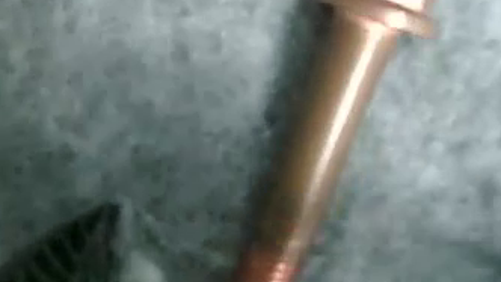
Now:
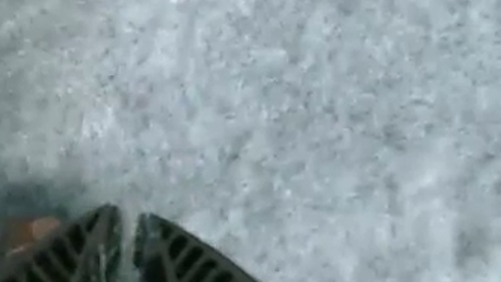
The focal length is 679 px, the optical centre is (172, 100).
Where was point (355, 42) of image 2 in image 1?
out of view
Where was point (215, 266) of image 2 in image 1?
on the gripper
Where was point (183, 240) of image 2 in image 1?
on the gripper
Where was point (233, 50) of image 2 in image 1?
out of view
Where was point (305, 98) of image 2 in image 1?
out of view
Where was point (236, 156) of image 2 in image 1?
out of view
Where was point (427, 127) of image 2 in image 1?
out of view
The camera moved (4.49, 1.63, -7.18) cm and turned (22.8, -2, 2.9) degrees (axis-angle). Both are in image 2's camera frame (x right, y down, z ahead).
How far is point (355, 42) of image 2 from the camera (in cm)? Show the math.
In image 1: out of view, so can't triangulate
Depth: about 16.3 cm
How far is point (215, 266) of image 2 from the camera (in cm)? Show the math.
In image 1: it moves with the camera, so can't triangulate
Depth: about 11.2 cm
